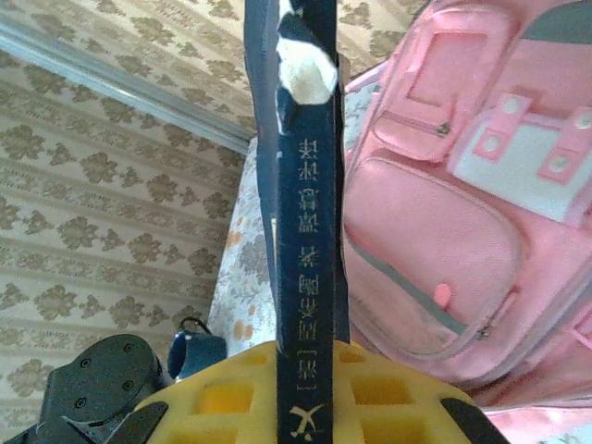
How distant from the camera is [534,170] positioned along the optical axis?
26.6 cm

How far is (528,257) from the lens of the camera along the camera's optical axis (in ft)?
0.860

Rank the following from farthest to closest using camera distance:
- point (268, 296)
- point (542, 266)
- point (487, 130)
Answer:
point (268, 296) → point (487, 130) → point (542, 266)

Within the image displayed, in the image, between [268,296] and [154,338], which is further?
[154,338]

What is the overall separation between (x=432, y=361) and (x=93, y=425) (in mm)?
252

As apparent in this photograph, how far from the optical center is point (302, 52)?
2.24 inches

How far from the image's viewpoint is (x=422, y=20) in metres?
0.408

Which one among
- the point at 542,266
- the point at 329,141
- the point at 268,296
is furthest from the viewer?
the point at 268,296

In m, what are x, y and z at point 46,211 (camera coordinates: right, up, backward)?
(-0.494, 0.020, -0.699)

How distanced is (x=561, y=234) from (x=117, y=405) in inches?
12.15

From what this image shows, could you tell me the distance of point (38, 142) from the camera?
0.697 meters

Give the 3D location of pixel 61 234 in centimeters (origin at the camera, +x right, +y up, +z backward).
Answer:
(-47.2, -2.5, -71.2)

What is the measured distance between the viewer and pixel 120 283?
0.771m

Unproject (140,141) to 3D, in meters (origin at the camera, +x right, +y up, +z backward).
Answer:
(-0.357, 0.181, -0.808)

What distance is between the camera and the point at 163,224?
830 mm

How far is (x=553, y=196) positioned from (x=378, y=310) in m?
0.177

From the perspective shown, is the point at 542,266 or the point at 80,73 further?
the point at 80,73

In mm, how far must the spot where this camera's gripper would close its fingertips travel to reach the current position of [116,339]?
203

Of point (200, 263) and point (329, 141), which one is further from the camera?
point (200, 263)

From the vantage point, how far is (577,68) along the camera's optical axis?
0.261 meters

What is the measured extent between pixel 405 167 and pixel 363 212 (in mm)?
67

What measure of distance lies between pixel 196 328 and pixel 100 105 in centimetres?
51.7

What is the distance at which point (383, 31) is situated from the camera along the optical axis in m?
0.497

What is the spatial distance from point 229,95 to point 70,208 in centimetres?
39.8

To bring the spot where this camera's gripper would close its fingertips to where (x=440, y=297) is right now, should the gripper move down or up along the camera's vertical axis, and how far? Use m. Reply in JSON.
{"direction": "down", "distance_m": 0.028}

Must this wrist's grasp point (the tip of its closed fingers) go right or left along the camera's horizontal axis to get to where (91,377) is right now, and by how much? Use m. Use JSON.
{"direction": "left", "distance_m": 0.131}

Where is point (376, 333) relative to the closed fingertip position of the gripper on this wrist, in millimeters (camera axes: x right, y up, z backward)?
(75, -74, -259)
